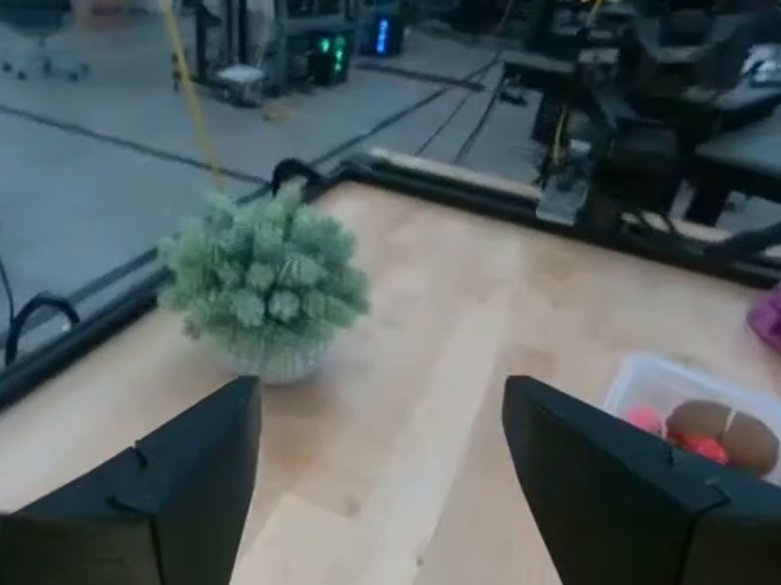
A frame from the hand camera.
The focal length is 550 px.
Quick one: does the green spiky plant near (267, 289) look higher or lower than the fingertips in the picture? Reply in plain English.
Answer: The green spiky plant near (267, 289) is higher in the picture.
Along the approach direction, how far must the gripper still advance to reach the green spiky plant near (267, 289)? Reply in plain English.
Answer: That'd be 24.4cm.
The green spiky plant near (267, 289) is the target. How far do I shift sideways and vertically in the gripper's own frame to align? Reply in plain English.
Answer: Move the gripper 5.7cm to the left and 5.5cm down.
